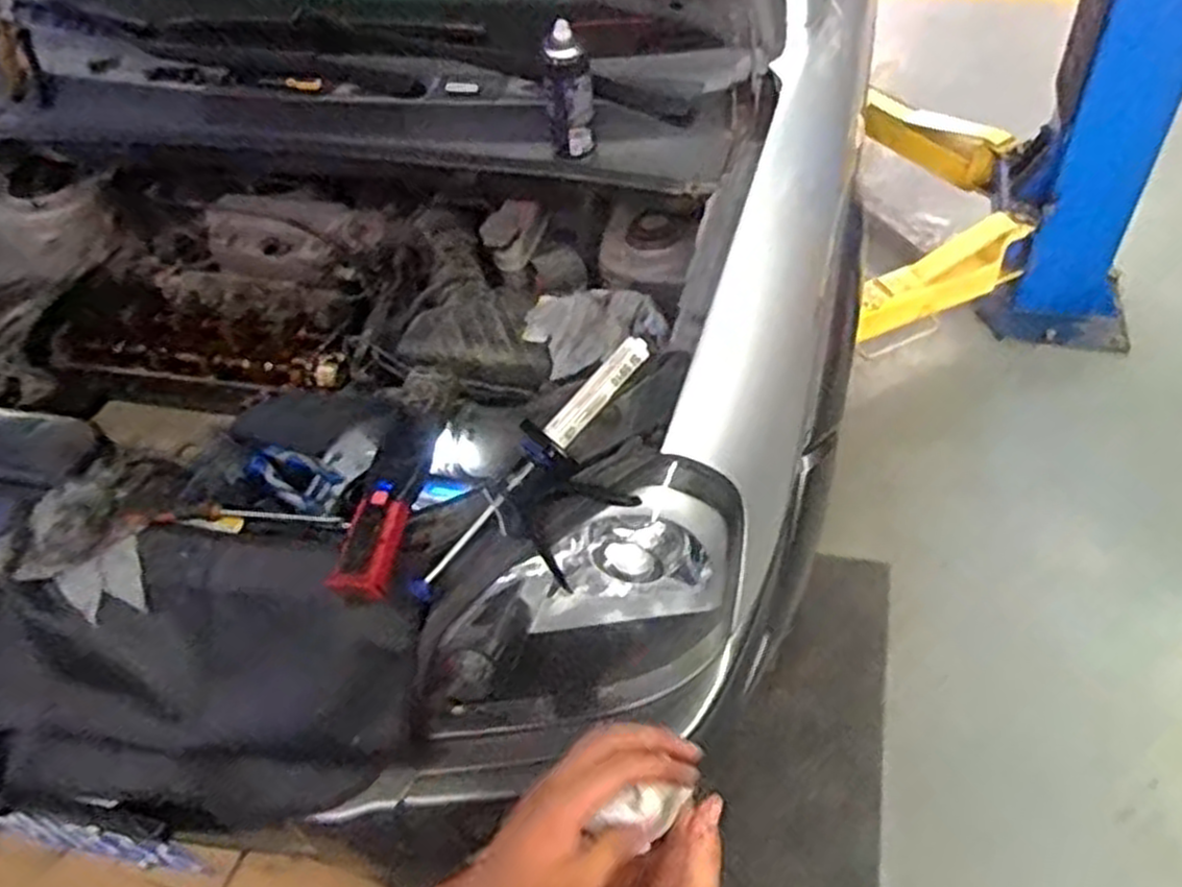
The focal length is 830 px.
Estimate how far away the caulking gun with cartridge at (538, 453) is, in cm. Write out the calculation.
Edge pixels: (642, 339), (423, 590)
True span ≈ 35.4 cm
Span in the image = sqrt((642 - 423)^2 + (590 - 339)^2) = 333 px
Distance = focal length * true span / span in the image = 830 * 35.4 / 333 = 88.2 cm
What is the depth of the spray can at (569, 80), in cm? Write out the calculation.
Edge pixels: (561, 18), (576, 159)
True span ≈ 19.6 cm
Span in the image = sqrt((576 - 561)^2 + (159 - 18)^2) = 142 px
Distance = focal length * true span / span in the image = 830 * 19.6 / 142 = 114.6 cm
